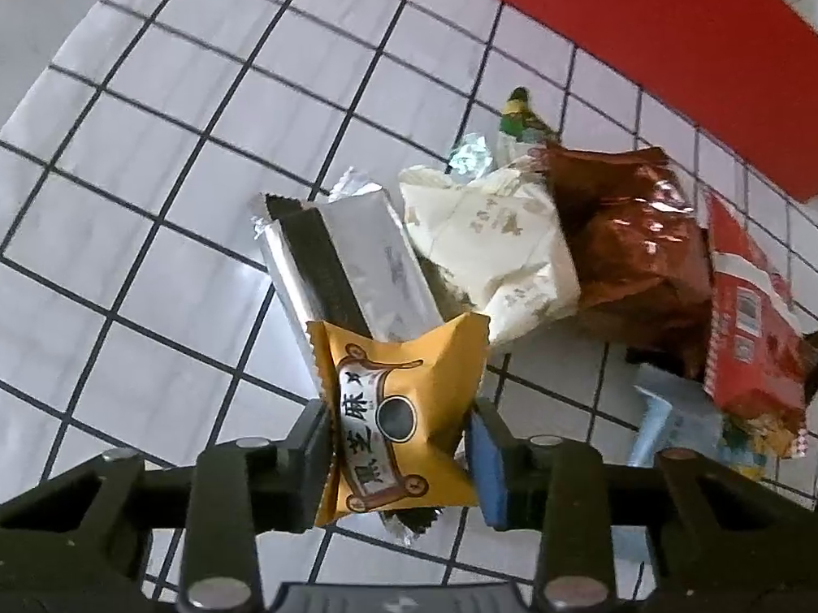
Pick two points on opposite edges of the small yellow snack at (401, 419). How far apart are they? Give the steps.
Real span: about 3.9 cm
Edge pixels: (398, 341), (405, 506)
Span in the image = sqrt((405 - 398)^2 + (506 - 341)^2) = 165 px
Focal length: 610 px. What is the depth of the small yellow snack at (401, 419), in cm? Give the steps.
Distance = focal length * real span / span in the image = 610 * 3.9 / 165 = 14.4 cm
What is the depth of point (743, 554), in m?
0.060
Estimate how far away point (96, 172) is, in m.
0.199
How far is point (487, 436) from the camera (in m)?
0.114
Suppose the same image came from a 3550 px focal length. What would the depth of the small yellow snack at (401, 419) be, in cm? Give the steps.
Distance = focal length * real span / span in the image = 3550 * 3.9 / 165 = 83.9 cm
